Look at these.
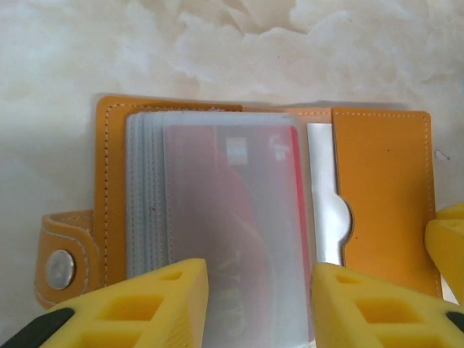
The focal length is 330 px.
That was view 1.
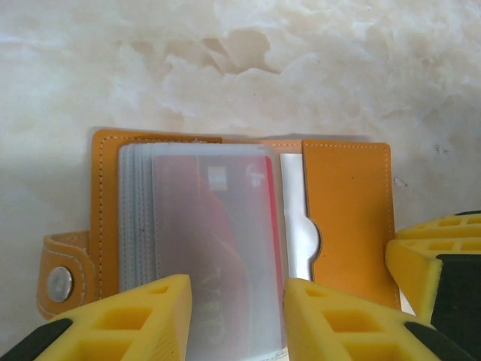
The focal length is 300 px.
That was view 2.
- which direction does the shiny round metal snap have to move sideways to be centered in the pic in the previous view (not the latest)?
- right
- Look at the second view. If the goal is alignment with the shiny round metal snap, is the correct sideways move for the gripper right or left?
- left
